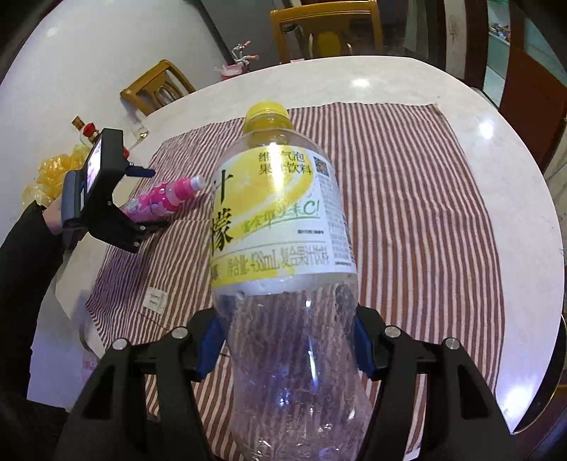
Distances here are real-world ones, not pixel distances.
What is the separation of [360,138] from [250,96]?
1.016 feet

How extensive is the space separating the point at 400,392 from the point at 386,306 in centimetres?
13.3

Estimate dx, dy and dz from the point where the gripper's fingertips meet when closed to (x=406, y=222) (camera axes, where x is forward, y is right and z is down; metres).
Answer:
(0.065, 0.119, -0.049)

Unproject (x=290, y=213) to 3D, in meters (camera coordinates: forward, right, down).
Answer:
(0.078, 0.001, -0.008)

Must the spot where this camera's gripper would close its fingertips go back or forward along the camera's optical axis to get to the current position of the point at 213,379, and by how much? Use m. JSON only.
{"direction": "forward", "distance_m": 0.044}

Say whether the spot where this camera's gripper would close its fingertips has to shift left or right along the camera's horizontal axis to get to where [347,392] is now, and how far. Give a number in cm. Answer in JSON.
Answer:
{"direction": "right", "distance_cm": 2.3}

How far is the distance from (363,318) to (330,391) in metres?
0.04

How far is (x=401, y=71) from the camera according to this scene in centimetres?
34.7

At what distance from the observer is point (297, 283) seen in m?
0.07

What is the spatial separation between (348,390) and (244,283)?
0.193 ft

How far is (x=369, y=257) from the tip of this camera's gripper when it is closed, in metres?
0.10

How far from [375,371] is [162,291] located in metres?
0.26

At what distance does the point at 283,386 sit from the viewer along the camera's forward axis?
0.211 ft

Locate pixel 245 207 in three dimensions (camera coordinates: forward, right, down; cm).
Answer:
(8.1, -1.5, -1.0)

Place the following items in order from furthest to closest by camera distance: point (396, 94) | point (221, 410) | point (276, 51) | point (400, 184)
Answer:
point (276, 51)
point (396, 94)
point (400, 184)
point (221, 410)

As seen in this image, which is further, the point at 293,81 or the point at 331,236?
the point at 293,81

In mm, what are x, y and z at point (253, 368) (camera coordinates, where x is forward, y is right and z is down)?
(70, -12, 50)

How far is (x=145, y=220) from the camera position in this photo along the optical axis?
27.7 centimetres

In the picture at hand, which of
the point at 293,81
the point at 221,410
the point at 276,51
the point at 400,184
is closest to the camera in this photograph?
the point at 221,410

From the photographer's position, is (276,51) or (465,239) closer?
(465,239)

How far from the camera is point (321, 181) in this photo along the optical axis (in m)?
0.09

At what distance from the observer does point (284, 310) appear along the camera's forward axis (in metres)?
0.07

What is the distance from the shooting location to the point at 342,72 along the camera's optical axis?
390mm

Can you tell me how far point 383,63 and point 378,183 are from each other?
0.43 metres

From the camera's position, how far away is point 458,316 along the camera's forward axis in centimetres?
13.7

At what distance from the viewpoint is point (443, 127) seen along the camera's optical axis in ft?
0.78

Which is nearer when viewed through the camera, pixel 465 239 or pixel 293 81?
pixel 465 239
